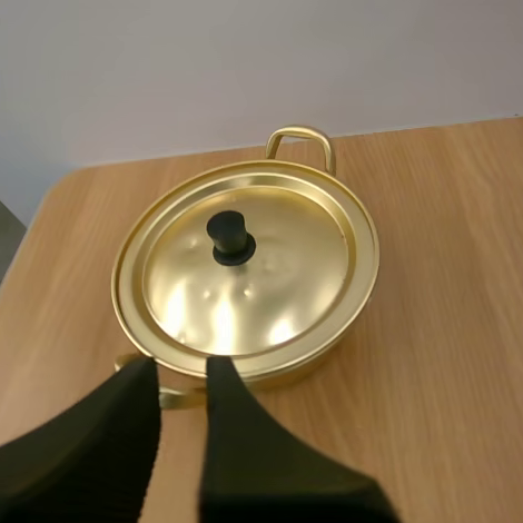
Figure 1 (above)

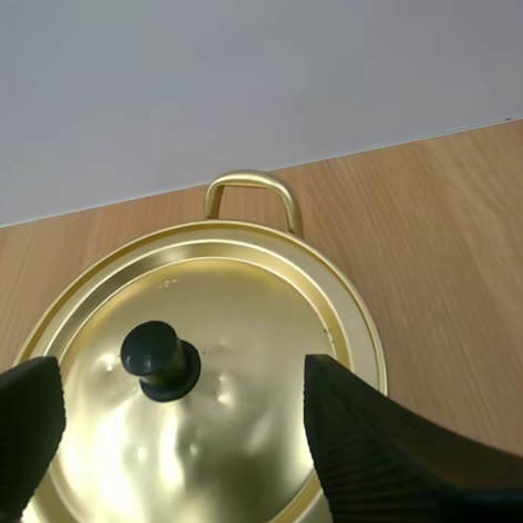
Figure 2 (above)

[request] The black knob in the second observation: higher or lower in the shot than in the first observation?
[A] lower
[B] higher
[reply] A
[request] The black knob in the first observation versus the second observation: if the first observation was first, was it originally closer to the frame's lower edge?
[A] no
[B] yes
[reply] A
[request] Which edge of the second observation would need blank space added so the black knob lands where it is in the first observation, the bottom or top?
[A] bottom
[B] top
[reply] A
